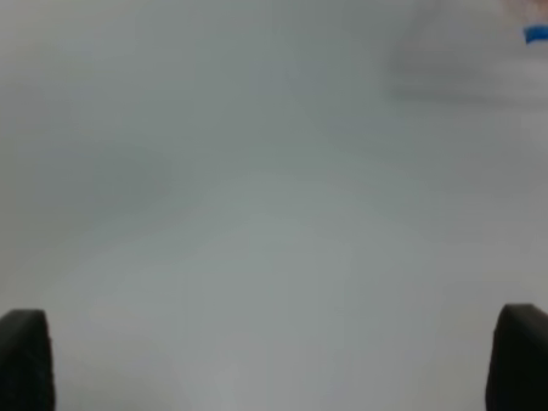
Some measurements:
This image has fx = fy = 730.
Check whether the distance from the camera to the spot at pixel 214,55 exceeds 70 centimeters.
No
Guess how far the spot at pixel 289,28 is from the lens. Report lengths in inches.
I'd estimate 16.4 inches.
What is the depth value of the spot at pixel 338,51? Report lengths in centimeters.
About 41.3 centimeters.
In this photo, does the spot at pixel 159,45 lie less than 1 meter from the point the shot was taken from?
Yes
